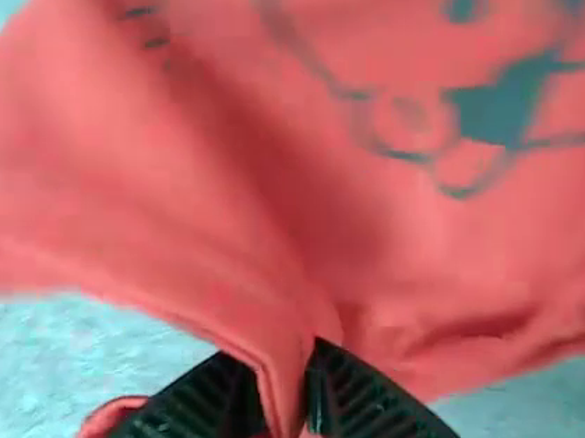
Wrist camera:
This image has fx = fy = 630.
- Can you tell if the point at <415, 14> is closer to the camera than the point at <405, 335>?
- Yes.
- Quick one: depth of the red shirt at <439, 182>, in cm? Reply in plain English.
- About 17.2 cm.
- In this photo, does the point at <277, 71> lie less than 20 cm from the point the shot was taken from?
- Yes.
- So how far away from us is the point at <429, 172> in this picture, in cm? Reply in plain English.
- Depth: 17.1 cm.
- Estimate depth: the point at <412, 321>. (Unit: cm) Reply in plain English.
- I'd estimate 18.4 cm.
